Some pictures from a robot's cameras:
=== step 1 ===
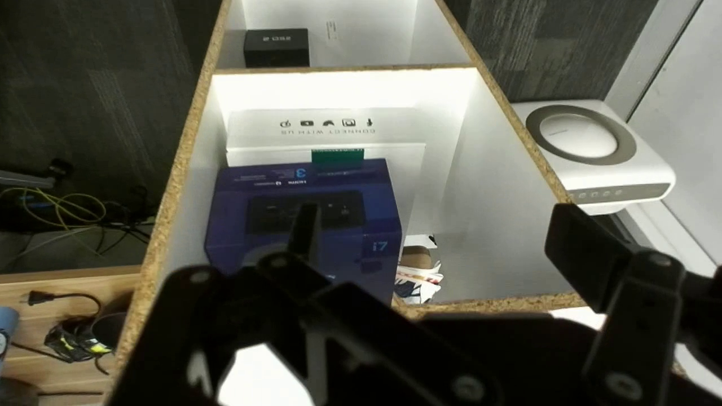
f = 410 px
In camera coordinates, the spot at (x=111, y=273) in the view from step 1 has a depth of 71.4cm.
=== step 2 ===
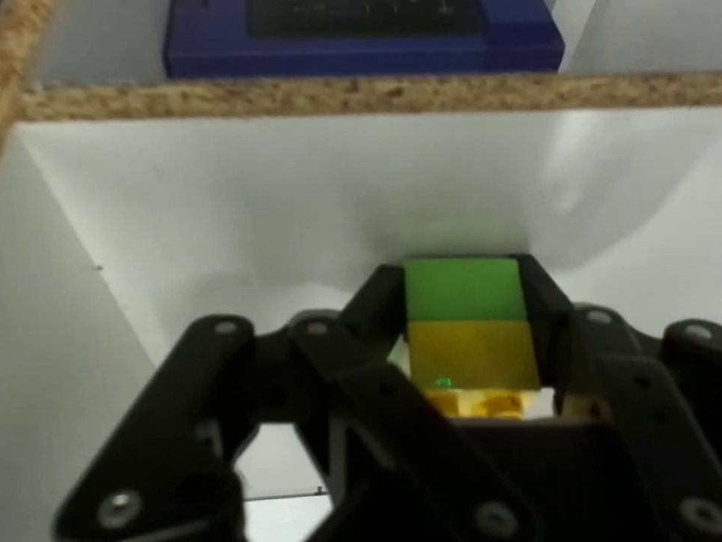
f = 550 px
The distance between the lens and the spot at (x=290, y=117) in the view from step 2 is 12.1cm.
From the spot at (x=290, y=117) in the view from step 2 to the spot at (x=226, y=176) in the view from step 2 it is 2.3cm.
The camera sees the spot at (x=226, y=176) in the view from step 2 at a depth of 13.1cm.
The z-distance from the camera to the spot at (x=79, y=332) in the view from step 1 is 78.8cm.
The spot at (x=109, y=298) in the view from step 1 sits 74.9cm from the camera.
